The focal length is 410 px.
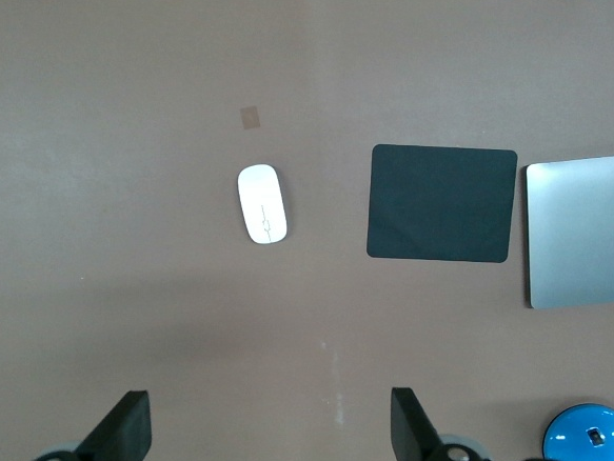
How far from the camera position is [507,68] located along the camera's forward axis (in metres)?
0.581

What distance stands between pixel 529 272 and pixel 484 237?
84 millimetres

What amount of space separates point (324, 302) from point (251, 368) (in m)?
0.153

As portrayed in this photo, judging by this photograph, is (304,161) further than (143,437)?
Yes

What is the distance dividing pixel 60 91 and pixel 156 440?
546mm

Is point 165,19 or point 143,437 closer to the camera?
point 143,437

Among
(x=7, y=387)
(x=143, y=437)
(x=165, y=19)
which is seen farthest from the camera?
(x=7, y=387)

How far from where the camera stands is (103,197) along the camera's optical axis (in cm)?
59.2

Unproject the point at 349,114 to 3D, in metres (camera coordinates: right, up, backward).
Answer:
(0.060, 0.165, -0.585)

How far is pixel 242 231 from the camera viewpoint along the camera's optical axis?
599mm

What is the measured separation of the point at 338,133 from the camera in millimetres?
587

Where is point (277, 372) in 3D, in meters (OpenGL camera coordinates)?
(-0.045, -0.217, -0.617)

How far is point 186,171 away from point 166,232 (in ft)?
0.310

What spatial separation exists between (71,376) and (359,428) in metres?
0.456

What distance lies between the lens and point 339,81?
0.581 metres

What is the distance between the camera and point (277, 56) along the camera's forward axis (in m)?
0.577

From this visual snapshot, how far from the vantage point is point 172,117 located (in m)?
0.583

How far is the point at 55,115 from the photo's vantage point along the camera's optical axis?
58.1cm

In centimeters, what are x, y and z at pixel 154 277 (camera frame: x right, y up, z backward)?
(-22.8, -7.0, -60.3)

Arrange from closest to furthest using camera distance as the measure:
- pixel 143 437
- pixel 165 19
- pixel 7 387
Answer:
pixel 143 437 → pixel 165 19 → pixel 7 387

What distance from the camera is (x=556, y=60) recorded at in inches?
22.84

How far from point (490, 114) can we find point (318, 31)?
0.269m

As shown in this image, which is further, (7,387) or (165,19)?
(7,387)
